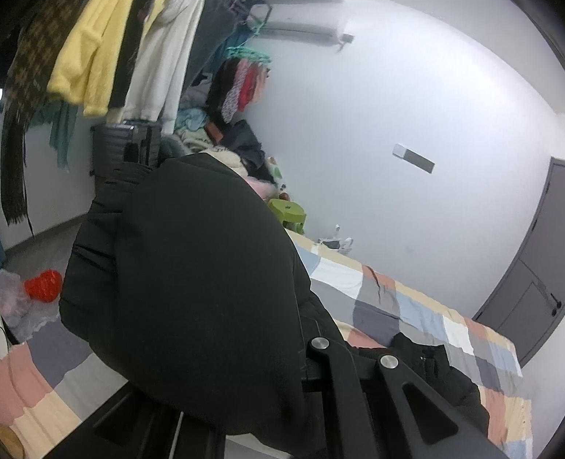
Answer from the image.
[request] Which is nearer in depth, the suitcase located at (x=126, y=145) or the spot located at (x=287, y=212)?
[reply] The suitcase
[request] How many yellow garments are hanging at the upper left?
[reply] One
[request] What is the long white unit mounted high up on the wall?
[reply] An air conditioner
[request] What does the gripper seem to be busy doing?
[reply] It seems to be handling a piece of black clothing over a bed.
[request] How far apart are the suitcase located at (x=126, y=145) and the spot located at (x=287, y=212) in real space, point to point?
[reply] 1.19 meters
